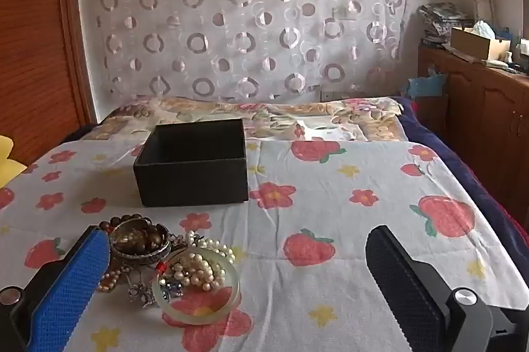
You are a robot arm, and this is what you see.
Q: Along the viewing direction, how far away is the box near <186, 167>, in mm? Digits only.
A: 340
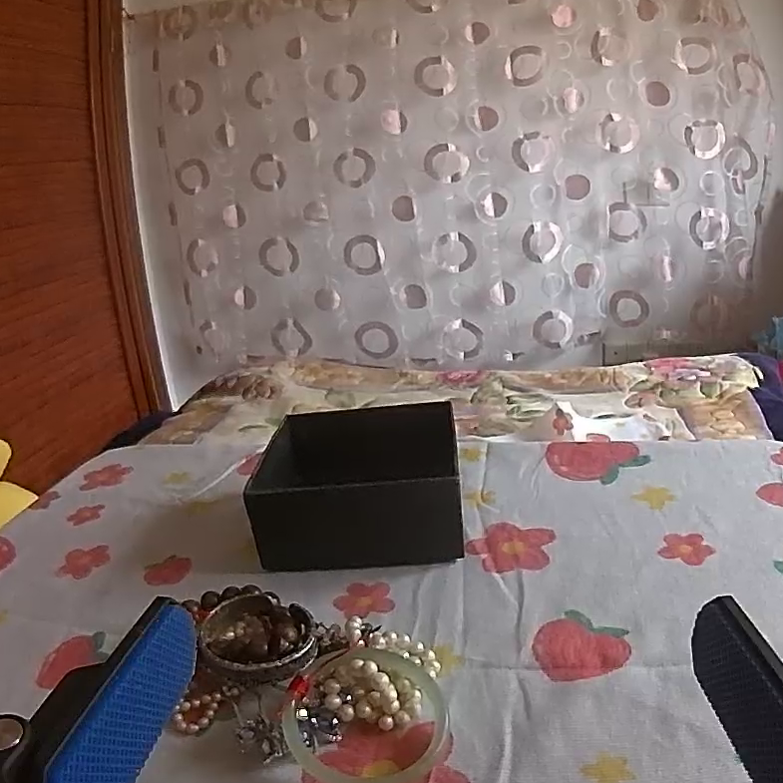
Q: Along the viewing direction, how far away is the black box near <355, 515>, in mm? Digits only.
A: 350
